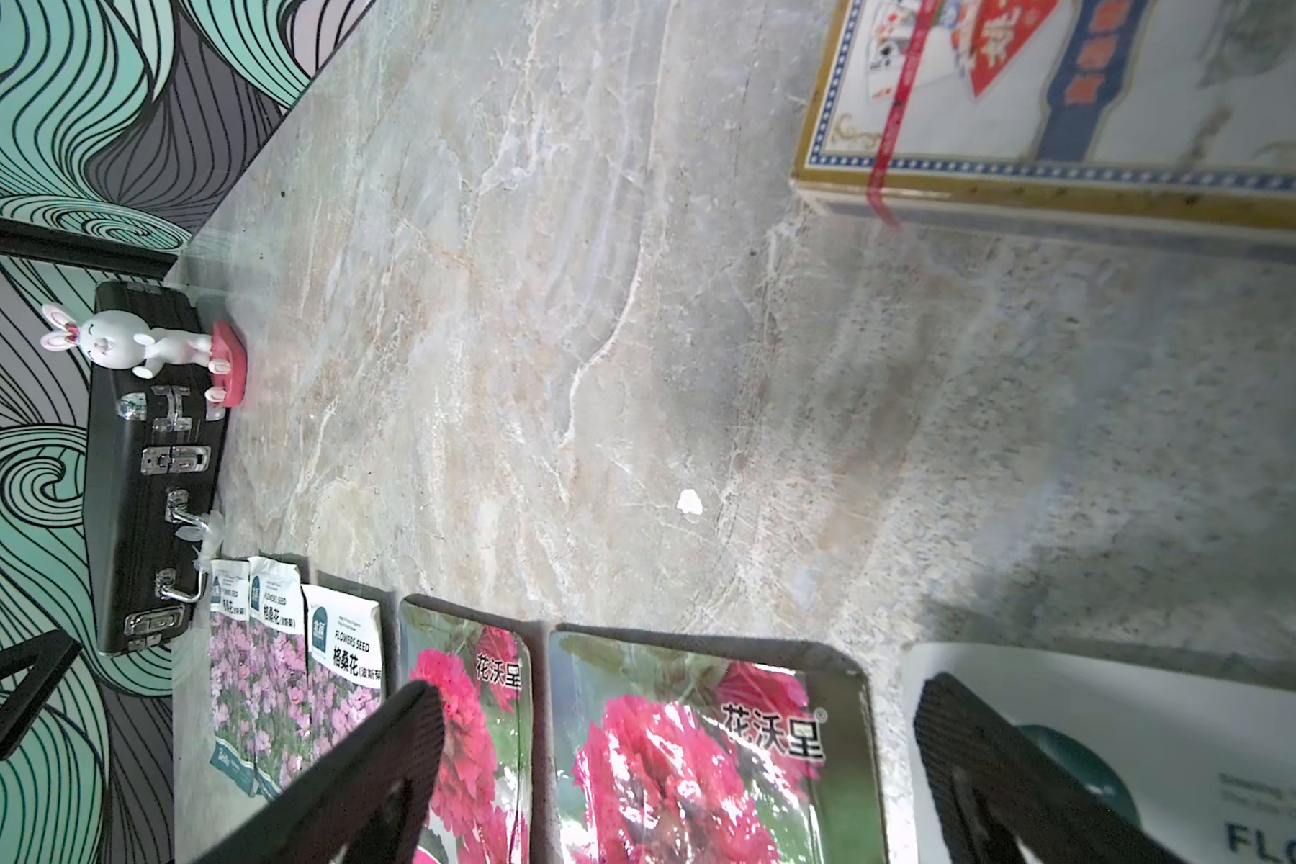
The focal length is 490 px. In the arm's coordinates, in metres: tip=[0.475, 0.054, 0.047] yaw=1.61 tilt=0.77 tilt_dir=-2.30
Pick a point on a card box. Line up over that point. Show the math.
Card box: pixel (1086, 111)
Where the gripper would land: (759, 636)
Gap right in the image ≈ 0.067 m
Gap up in the image ≈ 0.100 m
Image right, in the arm's axes = (cos(yaw), sin(yaw)) = (cos(1.61), sin(1.61)) = (-0.039, 0.999)
Image up, in the arm's axes = (-sin(yaw), cos(yaw)) = (-0.999, -0.039)
Move = gap right * image right + gap up * image up = 0.067 * (-0.039, 0.999) + 0.100 * (-0.999, -0.039) = (-0.103, 0.063) m
Goal = tip + move = (0.475, 0.054) + (-0.103, 0.063) = (0.372, 0.117) m
Length of the move = sqrt((-0.103)^2 + 0.063^2) = 0.121 m
Lined up before moving (within 0.02 m)? 0.121 >= 0.02, so no
